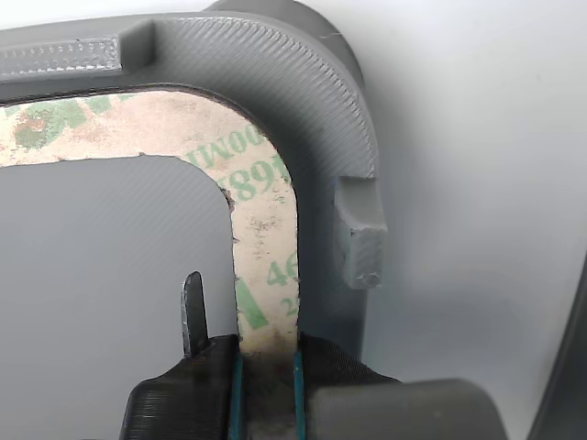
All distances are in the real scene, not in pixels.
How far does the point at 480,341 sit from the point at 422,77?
93 millimetres

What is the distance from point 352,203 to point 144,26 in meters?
0.049

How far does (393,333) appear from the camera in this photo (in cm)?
20.5

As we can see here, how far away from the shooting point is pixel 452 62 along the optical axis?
0.162 m

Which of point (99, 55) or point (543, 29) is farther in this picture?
point (543, 29)

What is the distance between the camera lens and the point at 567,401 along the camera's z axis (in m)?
0.207

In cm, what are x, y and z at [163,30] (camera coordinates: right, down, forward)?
(-2.6, -3.8, 10.8)

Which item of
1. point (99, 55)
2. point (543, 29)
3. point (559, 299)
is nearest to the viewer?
point (99, 55)

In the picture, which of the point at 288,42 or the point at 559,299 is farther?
the point at 559,299

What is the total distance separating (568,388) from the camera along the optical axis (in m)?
0.206

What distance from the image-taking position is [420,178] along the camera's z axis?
179 mm

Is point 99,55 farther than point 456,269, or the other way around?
point 456,269

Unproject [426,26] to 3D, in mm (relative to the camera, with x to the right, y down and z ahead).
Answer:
(33, -56, 158)

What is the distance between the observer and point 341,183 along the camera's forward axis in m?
0.120

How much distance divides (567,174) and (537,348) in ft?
0.219

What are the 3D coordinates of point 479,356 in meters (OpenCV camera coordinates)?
(0.061, 0.042, 0.209)

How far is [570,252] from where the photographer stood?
18.9 cm

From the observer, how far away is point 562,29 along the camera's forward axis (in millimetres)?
155

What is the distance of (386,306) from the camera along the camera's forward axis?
200 millimetres

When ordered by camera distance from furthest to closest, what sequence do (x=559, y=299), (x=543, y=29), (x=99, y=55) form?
(x=559, y=299)
(x=543, y=29)
(x=99, y=55)

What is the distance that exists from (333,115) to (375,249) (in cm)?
2.7

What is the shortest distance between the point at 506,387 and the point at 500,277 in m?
0.050
